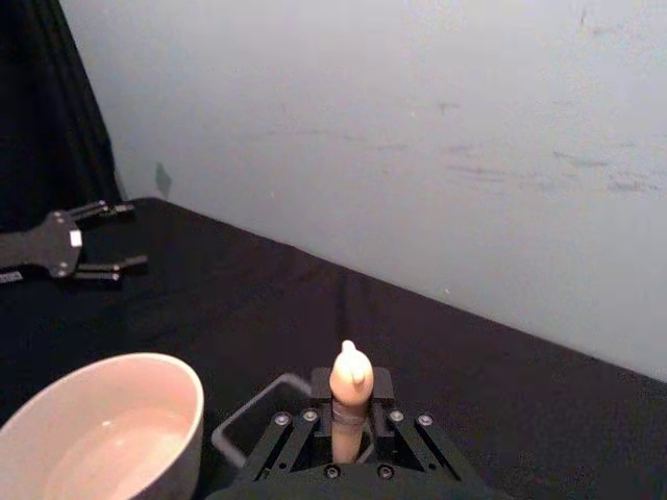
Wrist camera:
front-most of pixel (57, 378), pixel (77, 477):
pixel (77, 477)
larger camera distance pixel (231, 217) or pixel (445, 102):
pixel (231, 217)
distance between pixel (371, 43) and pixel (77, 477):
450 mm
pixel (371, 43) depth:
412 mm
